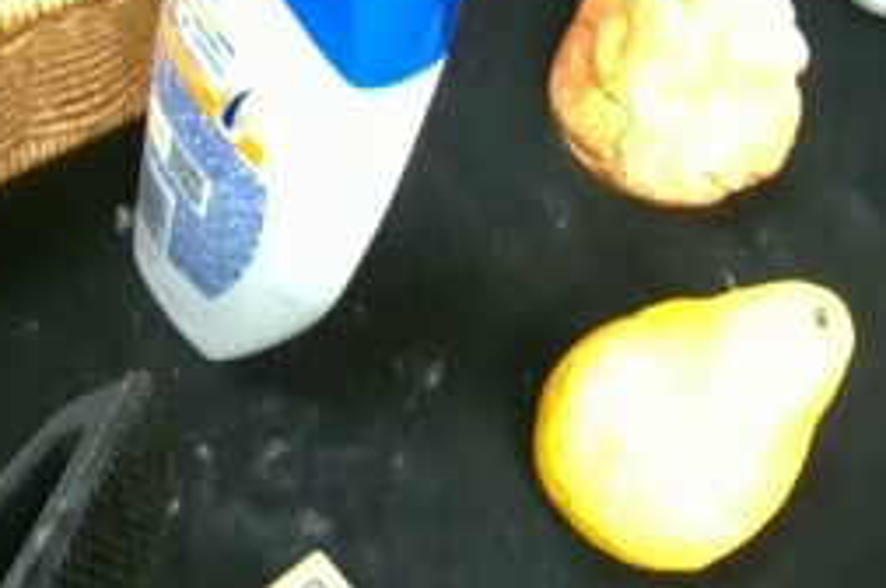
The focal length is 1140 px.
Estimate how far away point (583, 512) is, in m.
0.29
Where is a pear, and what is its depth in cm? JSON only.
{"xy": [691, 397], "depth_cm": 27.0}
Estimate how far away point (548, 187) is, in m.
0.34
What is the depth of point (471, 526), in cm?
30.0
